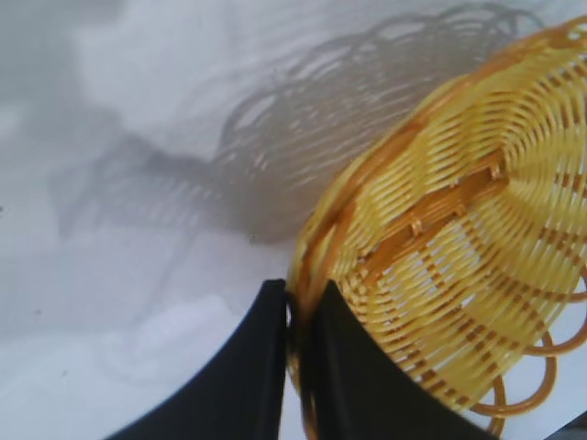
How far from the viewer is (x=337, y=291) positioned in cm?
11.6

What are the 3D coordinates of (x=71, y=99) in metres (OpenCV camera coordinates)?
(-0.067, -0.032, 0.141)

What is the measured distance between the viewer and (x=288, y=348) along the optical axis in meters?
0.09

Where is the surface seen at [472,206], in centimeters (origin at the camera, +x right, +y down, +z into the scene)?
(7.2, -0.1, 19.9)

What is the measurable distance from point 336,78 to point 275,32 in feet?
0.10

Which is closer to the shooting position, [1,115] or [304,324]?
[304,324]

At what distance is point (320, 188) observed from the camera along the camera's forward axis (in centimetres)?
18.9

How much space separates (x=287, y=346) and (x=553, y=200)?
0.15m

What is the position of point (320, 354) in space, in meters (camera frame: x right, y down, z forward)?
(0.004, 0.028, 0.090)

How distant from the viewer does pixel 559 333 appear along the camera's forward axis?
0.31 m

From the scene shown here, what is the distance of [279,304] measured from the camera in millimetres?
104

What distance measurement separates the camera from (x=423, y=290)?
0.635ft

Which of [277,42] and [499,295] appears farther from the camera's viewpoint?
[499,295]

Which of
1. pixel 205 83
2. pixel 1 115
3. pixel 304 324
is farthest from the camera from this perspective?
pixel 205 83

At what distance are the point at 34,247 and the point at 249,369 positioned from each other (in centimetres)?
10.3

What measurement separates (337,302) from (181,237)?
0.267 feet

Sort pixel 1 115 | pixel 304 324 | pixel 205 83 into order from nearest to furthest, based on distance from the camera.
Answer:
pixel 304 324 → pixel 1 115 → pixel 205 83

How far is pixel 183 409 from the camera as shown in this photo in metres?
0.07

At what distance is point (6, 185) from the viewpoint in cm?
14.0

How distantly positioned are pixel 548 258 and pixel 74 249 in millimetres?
178

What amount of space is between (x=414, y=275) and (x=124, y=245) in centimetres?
11.2

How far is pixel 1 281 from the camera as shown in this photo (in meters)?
0.15

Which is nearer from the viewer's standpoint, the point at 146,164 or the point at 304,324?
the point at 304,324
